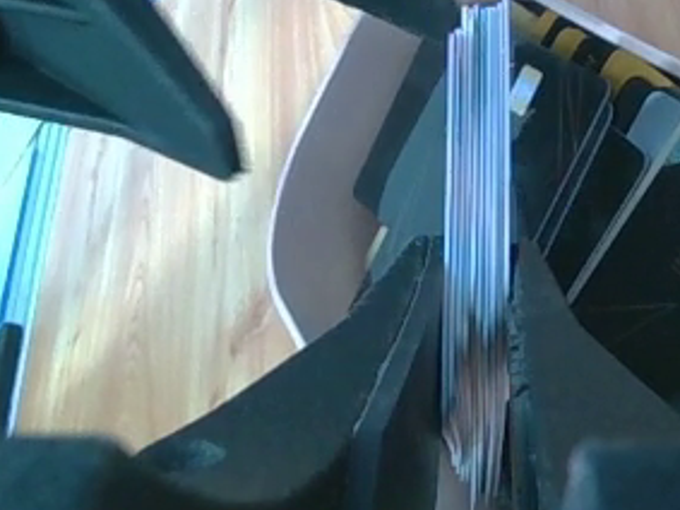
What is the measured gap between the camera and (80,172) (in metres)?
0.709

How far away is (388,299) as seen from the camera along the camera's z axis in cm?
11.8

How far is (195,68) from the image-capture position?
17.8cm

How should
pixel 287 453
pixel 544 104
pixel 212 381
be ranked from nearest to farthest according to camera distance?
pixel 287 453 < pixel 544 104 < pixel 212 381

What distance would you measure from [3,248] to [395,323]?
761mm

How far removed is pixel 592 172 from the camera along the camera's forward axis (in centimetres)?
20.7

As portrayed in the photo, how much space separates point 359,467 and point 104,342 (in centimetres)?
48.4

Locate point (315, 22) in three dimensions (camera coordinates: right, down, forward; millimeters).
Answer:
(-9, -96, 428)

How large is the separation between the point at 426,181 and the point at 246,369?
0.148 m

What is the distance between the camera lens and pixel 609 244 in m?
0.197

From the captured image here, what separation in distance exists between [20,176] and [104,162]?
23.4 cm

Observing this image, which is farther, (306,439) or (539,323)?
(539,323)

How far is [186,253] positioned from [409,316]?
377 mm

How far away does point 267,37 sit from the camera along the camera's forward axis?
473mm

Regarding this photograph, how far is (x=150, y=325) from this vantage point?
493 millimetres

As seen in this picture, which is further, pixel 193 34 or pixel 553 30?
pixel 193 34

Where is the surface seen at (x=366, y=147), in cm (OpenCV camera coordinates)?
(0.8, -3.0, 29.1)

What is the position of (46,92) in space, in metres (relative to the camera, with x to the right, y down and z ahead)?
(-0.054, -0.031, 0.204)

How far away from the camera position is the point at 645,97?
200 mm

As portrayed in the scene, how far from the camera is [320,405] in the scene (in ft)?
0.292

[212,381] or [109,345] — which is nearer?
[212,381]

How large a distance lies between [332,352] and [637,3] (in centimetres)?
17.5

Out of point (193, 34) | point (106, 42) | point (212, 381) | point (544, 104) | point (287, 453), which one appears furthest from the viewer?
point (193, 34)
